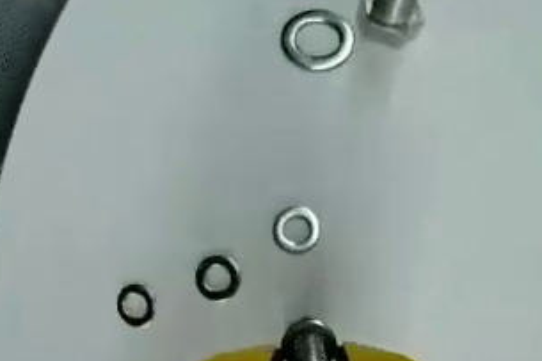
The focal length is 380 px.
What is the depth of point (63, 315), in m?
0.149
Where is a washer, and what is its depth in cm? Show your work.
Pixel: (313, 16)
Opposite edges: (281, 40), (354, 40)
Span in pixels = 354 − 281 = 73 px
Actual span ≈ 3.6 cm
Depth = focal length × actual span / span in pixels = 380 × 3.6 / 73 = 18.7 cm
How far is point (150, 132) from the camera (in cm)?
16.9
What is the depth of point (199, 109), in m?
0.171
